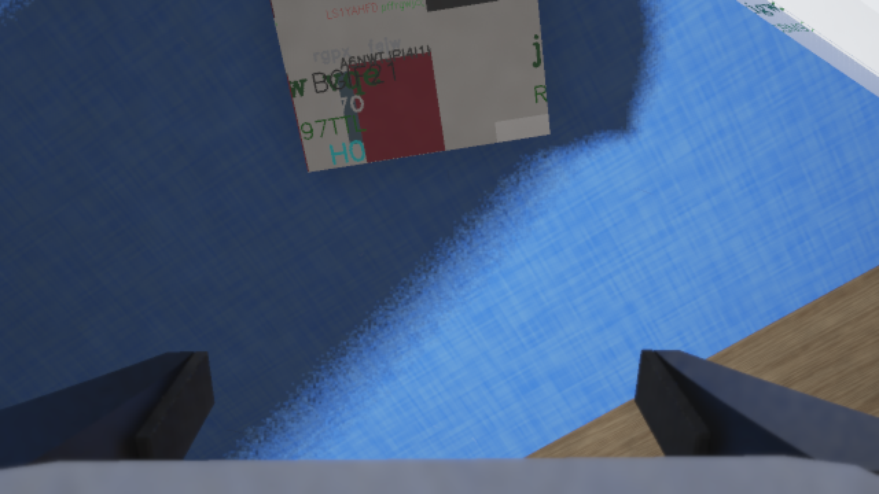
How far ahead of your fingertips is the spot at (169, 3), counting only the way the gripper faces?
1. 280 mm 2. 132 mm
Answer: 1
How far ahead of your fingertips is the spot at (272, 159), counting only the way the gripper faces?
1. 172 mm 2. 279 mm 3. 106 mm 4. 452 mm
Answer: 2
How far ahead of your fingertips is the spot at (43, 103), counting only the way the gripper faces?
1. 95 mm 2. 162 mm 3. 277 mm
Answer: 3
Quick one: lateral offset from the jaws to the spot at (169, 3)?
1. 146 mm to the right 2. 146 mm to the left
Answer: 2
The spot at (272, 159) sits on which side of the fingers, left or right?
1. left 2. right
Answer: 1
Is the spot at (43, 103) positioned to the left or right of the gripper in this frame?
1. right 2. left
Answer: 2
